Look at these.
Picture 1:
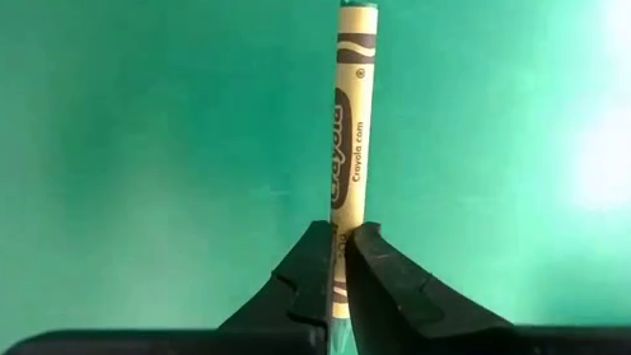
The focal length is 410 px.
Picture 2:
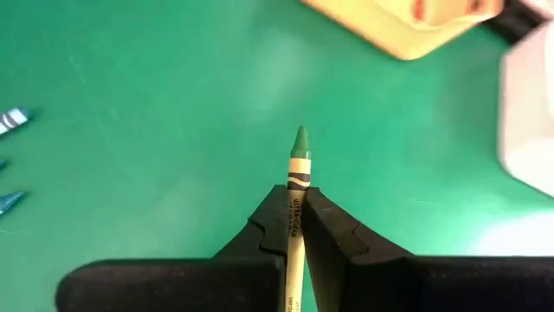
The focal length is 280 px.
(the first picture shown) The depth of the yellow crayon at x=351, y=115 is 0.092m.
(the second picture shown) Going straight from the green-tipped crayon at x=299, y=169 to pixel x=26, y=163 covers 0.181m.
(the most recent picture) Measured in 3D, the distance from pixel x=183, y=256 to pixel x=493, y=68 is 0.405m.
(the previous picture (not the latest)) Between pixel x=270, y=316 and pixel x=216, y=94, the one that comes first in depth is pixel x=270, y=316.
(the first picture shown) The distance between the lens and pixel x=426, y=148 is 0.151m.
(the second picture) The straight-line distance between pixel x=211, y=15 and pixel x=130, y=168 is 0.153m.
